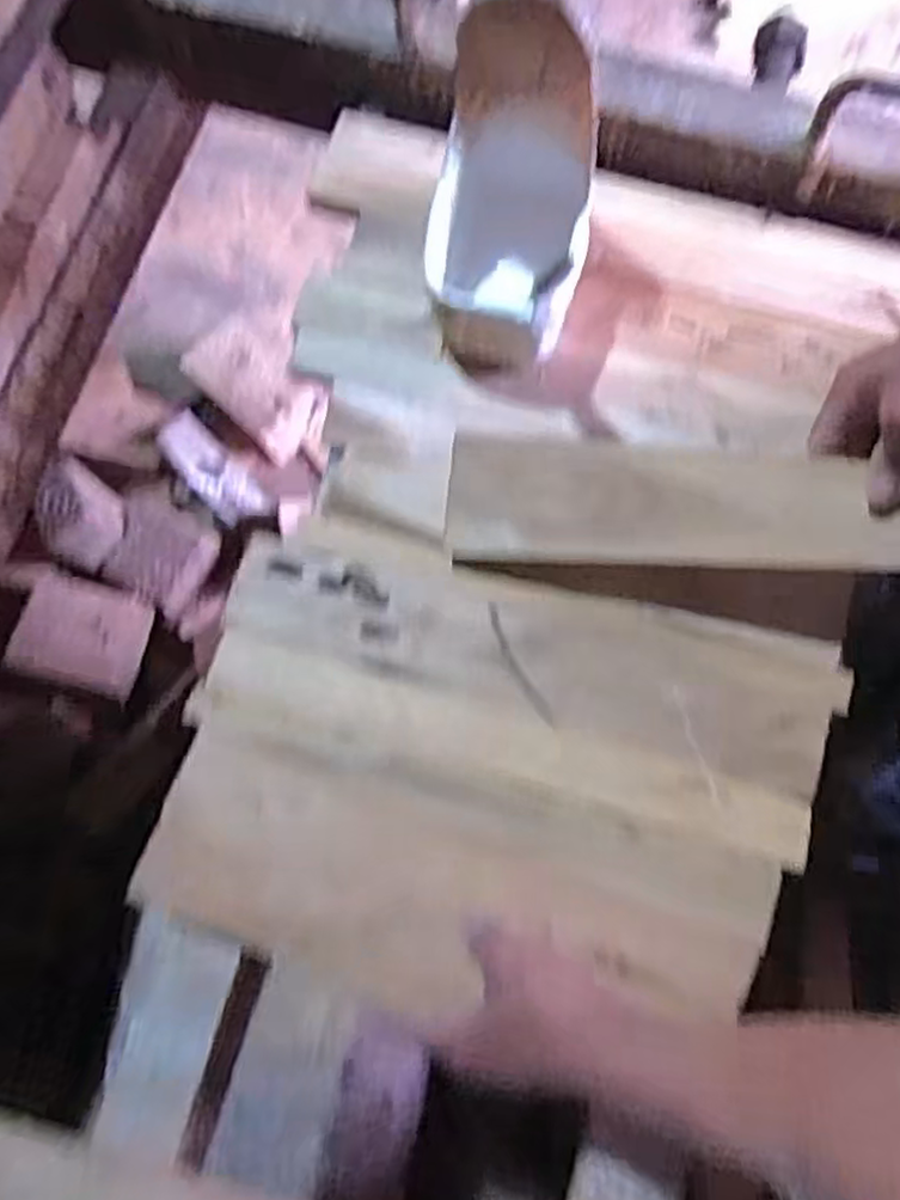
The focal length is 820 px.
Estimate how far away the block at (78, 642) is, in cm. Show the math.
Endpoints: (3, 580), (154, 624)
Actual size ~ 21.6 cm
Size in the image = sqrt((154 - 3)**2 + (624 - 580)**2) = 157 px
Distance = focal length * actual size / size in the image = 820 * 21.6 / 157 = 112.8 cm
